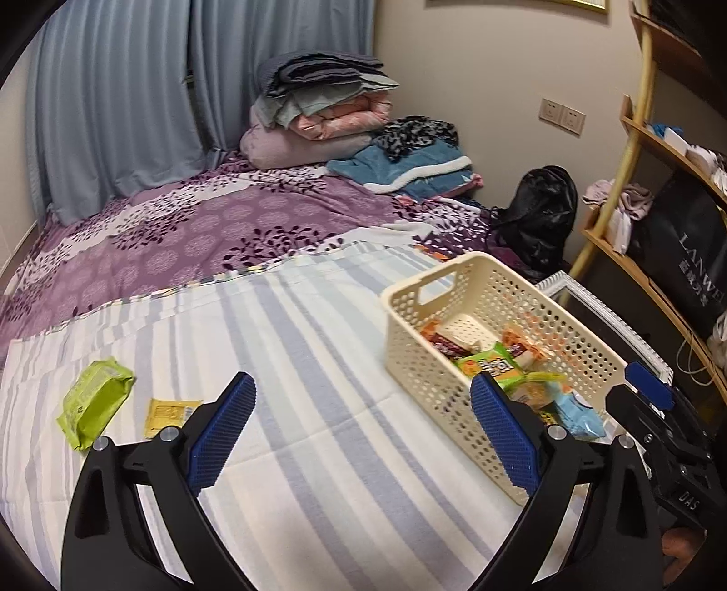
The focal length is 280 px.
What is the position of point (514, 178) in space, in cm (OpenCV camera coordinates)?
(58.7, -45.5, 88.2)

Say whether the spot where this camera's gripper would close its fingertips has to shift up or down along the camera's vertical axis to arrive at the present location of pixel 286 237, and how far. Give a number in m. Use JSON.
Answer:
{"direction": "up", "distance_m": 0.195}

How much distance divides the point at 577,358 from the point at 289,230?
0.708 meters

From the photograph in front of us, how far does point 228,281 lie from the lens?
1.813 ft

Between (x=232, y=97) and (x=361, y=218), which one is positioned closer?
(x=361, y=218)

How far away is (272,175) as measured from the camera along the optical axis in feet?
3.393

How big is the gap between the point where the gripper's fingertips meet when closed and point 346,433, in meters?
0.170

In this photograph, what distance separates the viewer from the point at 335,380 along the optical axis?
315 mm

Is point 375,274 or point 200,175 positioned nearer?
point 375,274

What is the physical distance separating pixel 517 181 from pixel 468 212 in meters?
0.251

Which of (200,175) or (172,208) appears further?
(200,175)

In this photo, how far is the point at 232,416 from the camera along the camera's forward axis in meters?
0.089

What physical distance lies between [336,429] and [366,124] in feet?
3.849

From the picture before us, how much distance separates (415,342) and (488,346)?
173mm

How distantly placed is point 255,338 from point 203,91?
1.167m

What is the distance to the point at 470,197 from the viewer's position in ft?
3.585

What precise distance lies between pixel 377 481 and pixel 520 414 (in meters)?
0.205

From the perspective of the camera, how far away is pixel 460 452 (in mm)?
248

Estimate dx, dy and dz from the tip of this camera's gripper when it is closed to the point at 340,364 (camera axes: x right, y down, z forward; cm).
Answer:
(-2.4, 4.6, 20.3)

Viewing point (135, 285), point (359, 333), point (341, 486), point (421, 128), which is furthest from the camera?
point (421, 128)

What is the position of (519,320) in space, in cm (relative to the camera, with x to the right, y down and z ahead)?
(21.3, 3.0, 33.2)

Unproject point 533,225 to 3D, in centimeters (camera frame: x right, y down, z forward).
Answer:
(49.2, -20.8, 67.0)

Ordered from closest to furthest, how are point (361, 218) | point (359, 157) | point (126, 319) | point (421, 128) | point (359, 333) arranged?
point (359, 333), point (126, 319), point (361, 218), point (421, 128), point (359, 157)

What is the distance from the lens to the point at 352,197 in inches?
36.41

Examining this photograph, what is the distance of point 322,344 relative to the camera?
0.358 meters

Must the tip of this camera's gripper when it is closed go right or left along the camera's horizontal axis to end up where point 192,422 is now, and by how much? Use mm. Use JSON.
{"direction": "left", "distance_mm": 54}

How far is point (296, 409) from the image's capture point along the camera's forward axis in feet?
0.925
